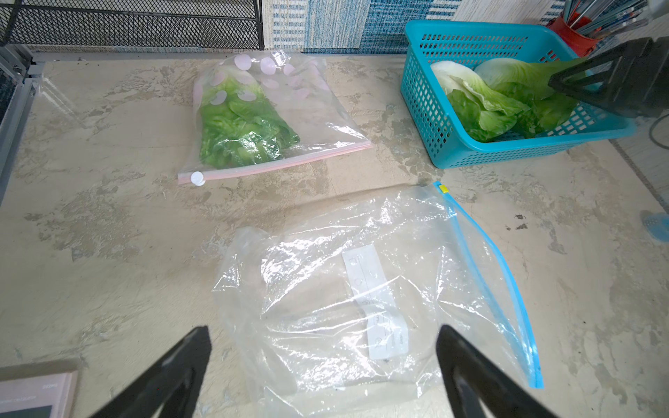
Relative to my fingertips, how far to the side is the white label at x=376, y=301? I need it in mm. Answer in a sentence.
With respect to the gripper tips, the lateral displacement of the white label at x=376, y=301 is 70 millimetres to the right.
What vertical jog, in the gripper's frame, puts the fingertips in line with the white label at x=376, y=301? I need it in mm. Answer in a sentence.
The gripper's vertical error to the white label at x=376, y=301, expressed in its own frame, is 163 millimetres down.
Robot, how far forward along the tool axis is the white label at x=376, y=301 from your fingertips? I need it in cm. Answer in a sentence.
The approach-axis offset between the TCP and the white label at x=376, y=301 is 16.2 centimetres.
